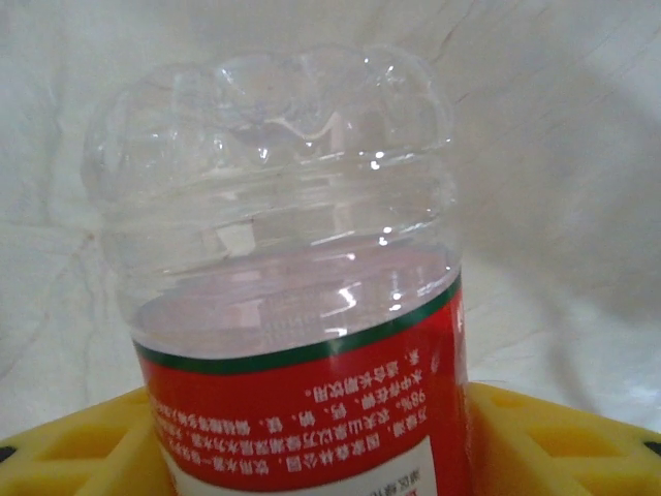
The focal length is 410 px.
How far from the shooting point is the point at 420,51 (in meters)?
0.179

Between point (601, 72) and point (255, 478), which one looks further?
point (601, 72)

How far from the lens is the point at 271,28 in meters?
0.168

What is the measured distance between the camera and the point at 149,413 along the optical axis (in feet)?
0.241

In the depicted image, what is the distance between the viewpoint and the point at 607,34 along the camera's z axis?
0.193m

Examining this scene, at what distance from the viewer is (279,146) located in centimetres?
17.3

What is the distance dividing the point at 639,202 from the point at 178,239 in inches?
8.72

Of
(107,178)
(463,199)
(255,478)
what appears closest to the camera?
(255,478)

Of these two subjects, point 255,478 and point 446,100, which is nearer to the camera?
point 255,478

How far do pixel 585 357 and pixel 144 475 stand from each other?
0.210 m

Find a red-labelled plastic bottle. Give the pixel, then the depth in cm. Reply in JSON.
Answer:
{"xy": [310, 412], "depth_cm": 5.2}

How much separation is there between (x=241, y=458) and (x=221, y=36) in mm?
164

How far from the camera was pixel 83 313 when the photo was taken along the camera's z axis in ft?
0.533

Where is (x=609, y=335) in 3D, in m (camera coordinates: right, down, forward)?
(0.143, 0.043, 0.202)

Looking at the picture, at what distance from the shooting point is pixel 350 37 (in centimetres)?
17.4

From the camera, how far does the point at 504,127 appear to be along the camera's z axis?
0.187 meters

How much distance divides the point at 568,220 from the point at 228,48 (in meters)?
0.174

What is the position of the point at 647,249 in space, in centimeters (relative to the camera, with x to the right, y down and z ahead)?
(16.3, 0.0, 20.3)
